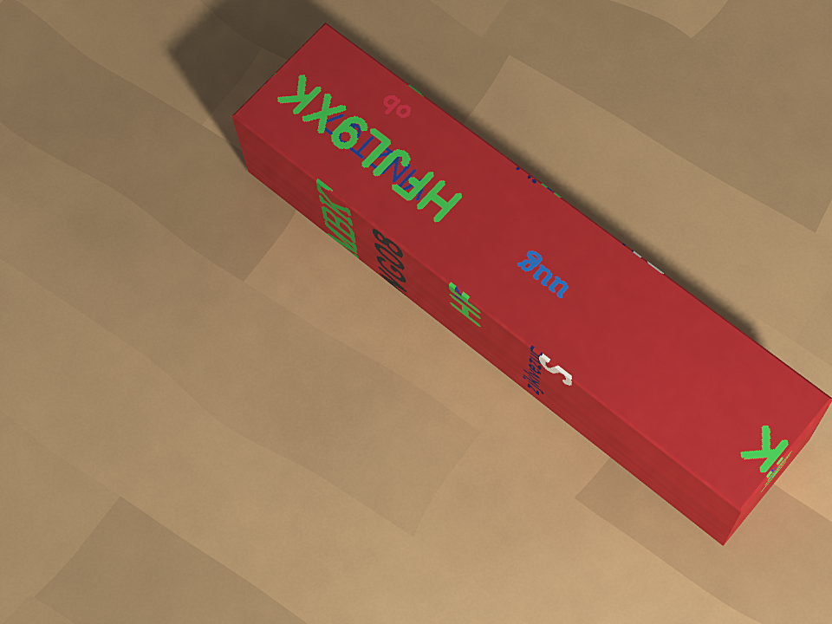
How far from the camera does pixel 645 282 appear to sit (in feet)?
1.530

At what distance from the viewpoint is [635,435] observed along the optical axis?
455 mm

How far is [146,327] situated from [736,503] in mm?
185

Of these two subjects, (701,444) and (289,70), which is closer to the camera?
(701,444)

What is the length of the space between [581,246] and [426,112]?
62 millimetres

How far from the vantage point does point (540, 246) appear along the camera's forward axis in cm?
47.2

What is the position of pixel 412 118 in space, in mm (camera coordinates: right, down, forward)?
(-1, -57, 489)

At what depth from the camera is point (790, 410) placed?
0.451 metres

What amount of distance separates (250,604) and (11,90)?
188 mm

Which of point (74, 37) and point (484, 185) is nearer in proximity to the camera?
point (484, 185)

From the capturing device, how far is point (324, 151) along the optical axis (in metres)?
0.486

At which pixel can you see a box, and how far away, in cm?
[529,282], 46.8 cm

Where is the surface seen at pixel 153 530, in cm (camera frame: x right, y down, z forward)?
(-7.6, 6.3, 48.5)

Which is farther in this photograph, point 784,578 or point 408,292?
point 408,292

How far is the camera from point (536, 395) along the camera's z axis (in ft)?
1.611

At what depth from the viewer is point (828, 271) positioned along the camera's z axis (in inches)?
19.93

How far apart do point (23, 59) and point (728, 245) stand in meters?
0.234

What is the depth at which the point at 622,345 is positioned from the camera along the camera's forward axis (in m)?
0.460
